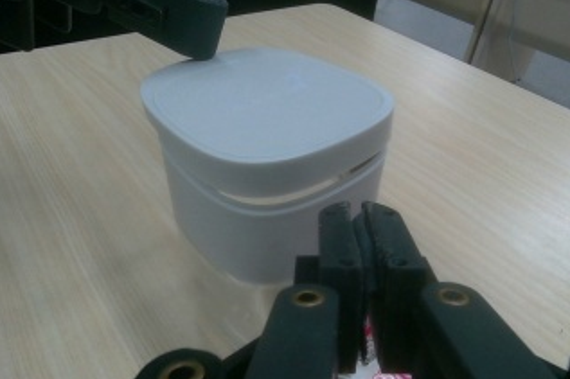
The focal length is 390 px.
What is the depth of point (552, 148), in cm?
35.5
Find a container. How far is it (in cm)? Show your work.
Location: (263, 128)
Edge pixels: (170, 188), (390, 126)
Span in pixels = √((390 − 170)² + (188 − 126)²) = 229 px
Actual span ≈ 8.1 cm
Depth = focal length × actual span ÷ span in pixels = 390 × 8.1 ÷ 229 = 13.8 cm
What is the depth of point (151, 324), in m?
0.197
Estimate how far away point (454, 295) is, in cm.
7.1
